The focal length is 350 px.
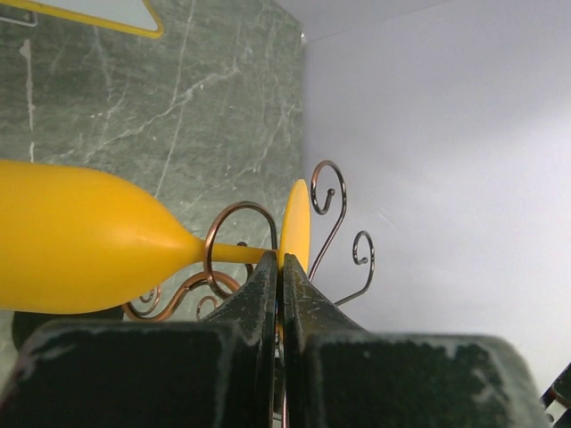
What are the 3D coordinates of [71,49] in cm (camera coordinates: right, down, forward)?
(-25.9, -20.3, 42.0)

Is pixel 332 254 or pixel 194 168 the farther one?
pixel 332 254

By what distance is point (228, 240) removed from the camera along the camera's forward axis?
25.97 inches

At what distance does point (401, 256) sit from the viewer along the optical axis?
0.807 m

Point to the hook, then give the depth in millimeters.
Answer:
[207, 250], 149 millimeters

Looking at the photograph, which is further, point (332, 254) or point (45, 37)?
point (332, 254)

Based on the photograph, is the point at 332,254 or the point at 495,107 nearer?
the point at 495,107

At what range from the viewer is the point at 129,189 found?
0.139 meters

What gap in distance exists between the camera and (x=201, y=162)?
1.968 feet

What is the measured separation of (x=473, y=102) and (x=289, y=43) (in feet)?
1.427

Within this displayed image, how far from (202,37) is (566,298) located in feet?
2.685

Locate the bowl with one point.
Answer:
(36, 326)

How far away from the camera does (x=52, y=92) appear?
403 millimetres

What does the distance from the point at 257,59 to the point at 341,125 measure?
26.8 centimetres

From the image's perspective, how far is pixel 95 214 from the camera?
0.120 m

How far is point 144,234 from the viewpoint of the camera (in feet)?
0.424

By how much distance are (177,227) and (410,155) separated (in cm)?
73.6

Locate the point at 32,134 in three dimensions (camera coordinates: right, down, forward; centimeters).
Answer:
(-28.3, -9.2, 38.7)

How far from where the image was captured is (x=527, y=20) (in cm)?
66.2
